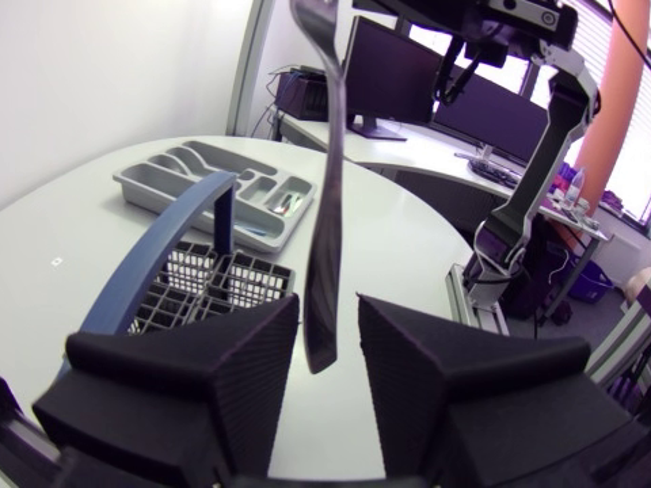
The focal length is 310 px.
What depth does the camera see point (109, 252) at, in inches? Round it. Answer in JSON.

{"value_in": 16}

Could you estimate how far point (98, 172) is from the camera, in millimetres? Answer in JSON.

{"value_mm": 565}

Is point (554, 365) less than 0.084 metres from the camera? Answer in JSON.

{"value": true}

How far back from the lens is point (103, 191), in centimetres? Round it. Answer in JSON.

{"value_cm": 51}

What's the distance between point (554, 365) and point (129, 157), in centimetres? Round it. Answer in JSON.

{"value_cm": 86}

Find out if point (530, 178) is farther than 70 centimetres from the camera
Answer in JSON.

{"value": false}

